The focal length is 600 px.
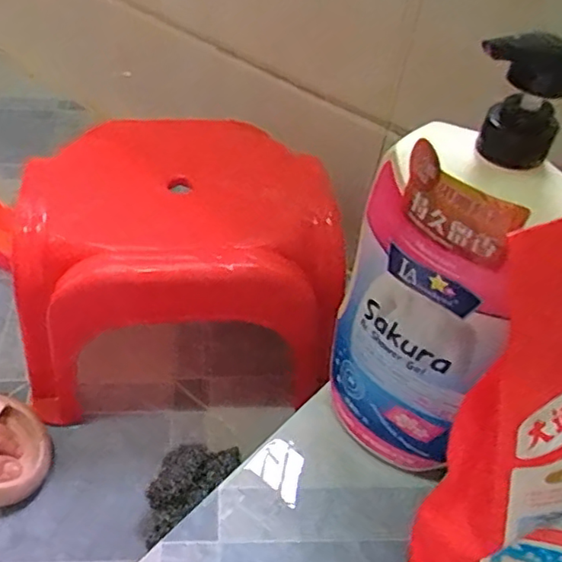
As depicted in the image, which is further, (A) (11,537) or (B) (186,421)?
(B) (186,421)

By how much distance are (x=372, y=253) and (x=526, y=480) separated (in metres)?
0.16

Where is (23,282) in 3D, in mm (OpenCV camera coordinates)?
(-249, 1, 572)

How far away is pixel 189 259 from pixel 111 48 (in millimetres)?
596

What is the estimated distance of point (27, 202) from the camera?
588 mm

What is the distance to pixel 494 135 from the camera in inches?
12.80

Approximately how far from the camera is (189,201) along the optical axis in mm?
619

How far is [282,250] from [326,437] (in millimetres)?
184

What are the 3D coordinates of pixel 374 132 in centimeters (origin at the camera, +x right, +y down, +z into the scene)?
(11.0, -17.4, 72.8)

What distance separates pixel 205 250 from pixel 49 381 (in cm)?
23.9

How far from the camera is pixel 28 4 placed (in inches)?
41.39

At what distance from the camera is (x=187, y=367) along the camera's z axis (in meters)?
0.73

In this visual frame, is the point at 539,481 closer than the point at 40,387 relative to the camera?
Yes

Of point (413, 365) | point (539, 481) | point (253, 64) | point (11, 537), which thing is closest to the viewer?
point (539, 481)

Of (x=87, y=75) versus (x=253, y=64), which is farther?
(x=87, y=75)

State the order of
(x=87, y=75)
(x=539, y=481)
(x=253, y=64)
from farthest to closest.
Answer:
(x=87, y=75), (x=253, y=64), (x=539, y=481)

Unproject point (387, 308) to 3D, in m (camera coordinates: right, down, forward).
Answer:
(0.068, 0.018, 0.388)

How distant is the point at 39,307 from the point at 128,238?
0.11 m

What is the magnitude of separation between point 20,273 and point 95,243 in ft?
0.27

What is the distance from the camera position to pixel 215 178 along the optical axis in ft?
2.08

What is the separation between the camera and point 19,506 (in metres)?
0.58

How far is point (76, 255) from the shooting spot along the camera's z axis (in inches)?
22.21

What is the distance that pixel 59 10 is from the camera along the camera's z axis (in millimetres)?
1025
